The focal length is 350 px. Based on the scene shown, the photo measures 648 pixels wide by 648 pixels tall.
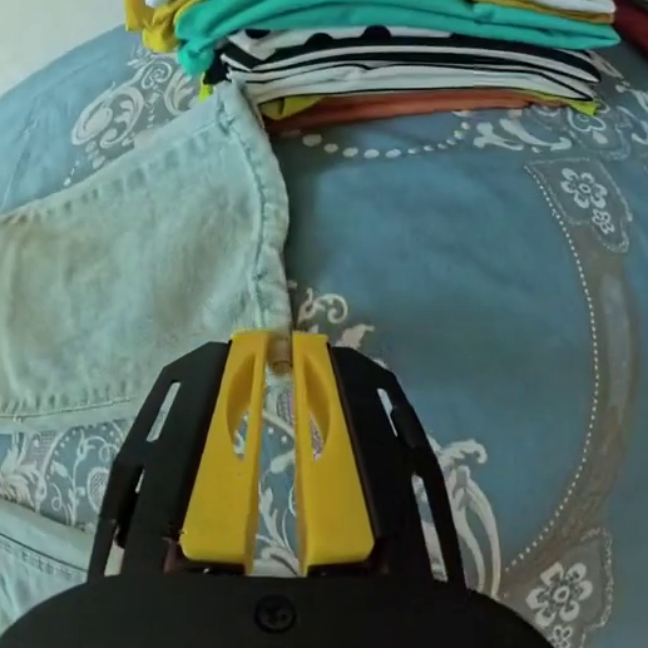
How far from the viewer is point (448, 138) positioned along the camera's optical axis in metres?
0.230

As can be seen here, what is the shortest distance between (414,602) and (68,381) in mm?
252

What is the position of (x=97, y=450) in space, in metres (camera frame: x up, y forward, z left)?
(-0.081, 0.186, 0.144)

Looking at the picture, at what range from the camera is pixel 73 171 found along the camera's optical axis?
0.287 metres

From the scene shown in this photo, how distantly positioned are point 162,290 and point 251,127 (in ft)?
0.390

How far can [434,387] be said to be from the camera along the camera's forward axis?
0.175 metres

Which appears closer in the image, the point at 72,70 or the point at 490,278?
the point at 490,278

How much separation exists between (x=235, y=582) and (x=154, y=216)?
0.816 ft

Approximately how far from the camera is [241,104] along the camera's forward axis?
0.628ft

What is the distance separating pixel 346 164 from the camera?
231 millimetres

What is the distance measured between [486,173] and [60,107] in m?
0.529

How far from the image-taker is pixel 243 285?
8.11 inches

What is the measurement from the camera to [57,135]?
1.062ft

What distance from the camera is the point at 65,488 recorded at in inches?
7.04

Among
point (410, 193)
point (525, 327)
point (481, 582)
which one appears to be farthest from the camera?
point (410, 193)

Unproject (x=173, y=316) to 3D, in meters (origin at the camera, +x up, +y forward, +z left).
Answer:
(0.005, 0.208, 0.094)

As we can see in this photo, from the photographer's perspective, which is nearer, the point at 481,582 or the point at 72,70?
the point at 481,582

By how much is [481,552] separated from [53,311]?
1.063 feet

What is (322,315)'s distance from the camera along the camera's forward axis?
7.72 inches

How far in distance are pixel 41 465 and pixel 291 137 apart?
12.14 inches

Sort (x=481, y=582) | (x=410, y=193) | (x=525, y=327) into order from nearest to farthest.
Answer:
(x=481, y=582), (x=525, y=327), (x=410, y=193)

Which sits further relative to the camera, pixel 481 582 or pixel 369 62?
pixel 369 62

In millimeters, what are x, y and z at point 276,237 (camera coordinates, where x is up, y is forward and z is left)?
(52, 207, 28)
